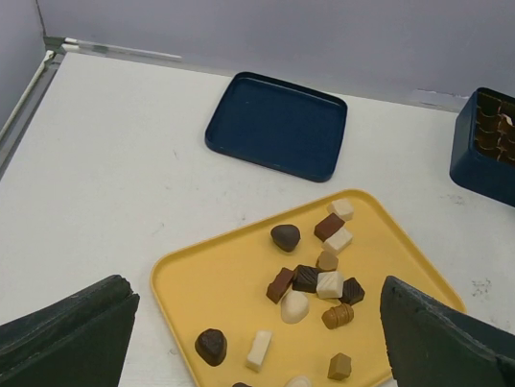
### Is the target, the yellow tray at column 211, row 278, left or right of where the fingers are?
left

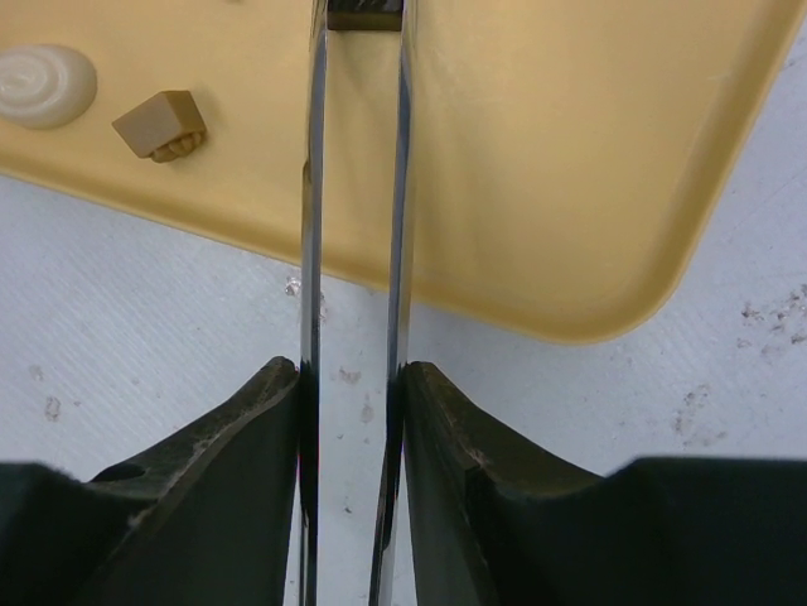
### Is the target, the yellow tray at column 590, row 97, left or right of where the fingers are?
right

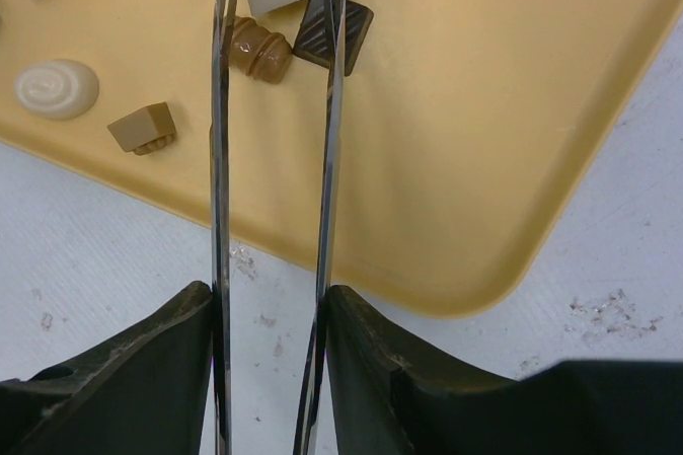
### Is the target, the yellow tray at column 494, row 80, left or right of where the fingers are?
right

